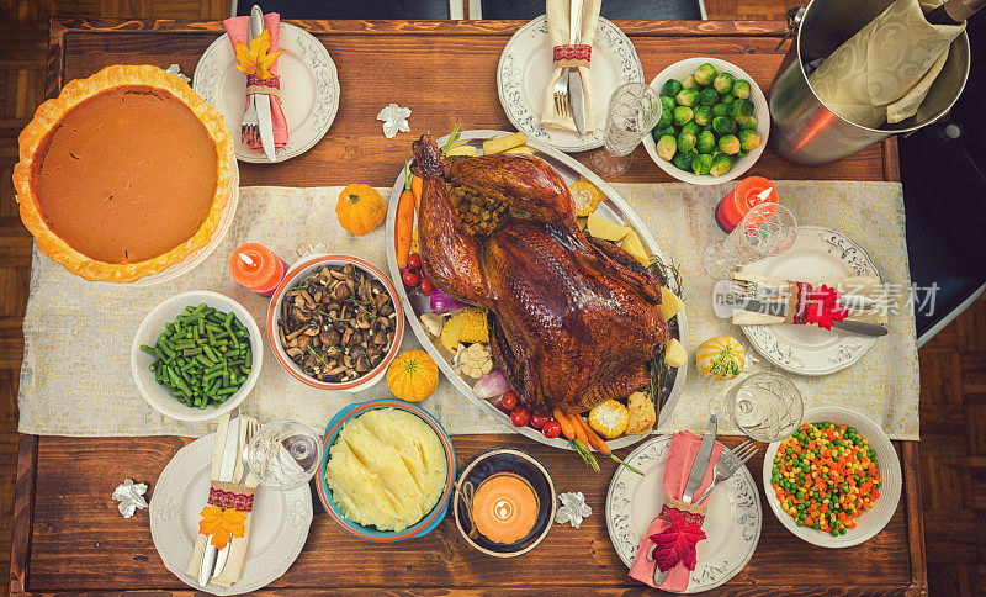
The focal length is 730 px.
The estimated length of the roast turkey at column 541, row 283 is 416mm.
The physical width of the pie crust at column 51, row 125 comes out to 261mm.
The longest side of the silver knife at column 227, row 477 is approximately 226mm.
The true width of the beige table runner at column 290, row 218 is 369mm.
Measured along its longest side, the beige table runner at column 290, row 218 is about 1230mm.
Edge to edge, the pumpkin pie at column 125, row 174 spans 271mm.
